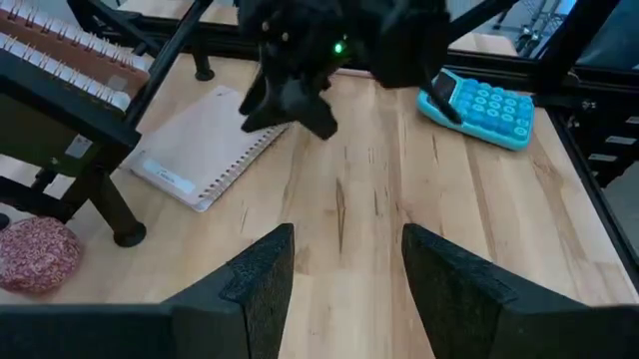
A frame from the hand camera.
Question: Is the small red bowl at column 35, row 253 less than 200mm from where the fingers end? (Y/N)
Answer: N

